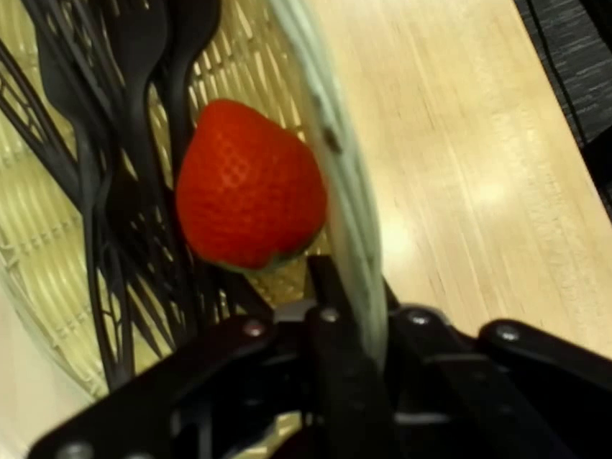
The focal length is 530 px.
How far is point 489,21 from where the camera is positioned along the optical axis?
0.426 metres

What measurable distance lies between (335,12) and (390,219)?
17.9cm

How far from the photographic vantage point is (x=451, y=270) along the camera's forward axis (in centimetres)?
37.4

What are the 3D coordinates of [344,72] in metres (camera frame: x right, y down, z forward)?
(0.029, -0.122, 0.417)

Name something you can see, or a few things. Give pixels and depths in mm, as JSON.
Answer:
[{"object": "dimpled red strawberry", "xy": [247, 184], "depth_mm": 151}]

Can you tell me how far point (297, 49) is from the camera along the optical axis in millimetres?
109

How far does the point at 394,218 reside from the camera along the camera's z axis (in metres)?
0.383

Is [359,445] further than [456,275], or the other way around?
[456,275]

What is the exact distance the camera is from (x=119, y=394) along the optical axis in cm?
9.2

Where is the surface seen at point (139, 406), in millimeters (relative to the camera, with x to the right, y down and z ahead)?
(-29, 31, 90)

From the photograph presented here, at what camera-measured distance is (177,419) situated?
89 millimetres

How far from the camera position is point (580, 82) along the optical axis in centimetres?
153.1

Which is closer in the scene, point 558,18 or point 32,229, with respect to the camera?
point 32,229

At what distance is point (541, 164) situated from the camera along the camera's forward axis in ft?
1.298

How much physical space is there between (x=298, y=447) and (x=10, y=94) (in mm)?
180

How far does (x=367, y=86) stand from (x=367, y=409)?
0.355 m

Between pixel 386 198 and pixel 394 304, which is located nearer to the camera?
pixel 394 304

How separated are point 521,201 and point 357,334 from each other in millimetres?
304
